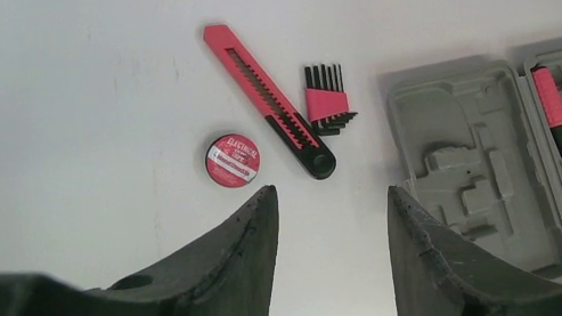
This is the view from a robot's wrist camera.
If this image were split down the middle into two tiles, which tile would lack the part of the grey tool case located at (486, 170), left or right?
left

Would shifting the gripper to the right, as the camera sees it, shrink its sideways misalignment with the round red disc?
no

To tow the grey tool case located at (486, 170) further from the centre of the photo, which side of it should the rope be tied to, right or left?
right

